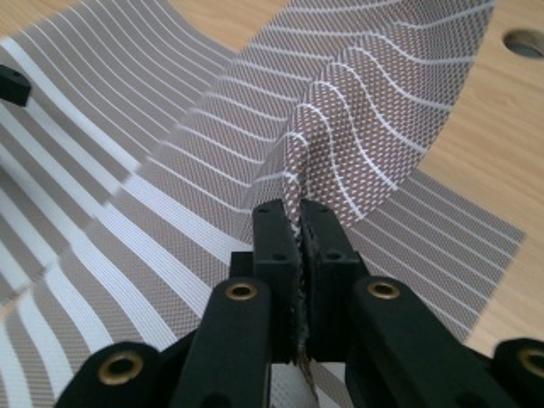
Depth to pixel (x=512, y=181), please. Close to 29 cm.
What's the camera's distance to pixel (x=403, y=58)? 17 cm, roughly.
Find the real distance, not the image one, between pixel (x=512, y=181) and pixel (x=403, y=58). It comes to 18 cm.
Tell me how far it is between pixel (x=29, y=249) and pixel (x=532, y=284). Around 34 cm.
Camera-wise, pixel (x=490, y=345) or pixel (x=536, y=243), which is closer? That would be pixel (x=490, y=345).
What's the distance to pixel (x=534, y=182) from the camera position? I'd say 29 cm.
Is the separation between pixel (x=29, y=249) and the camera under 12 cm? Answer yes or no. No.
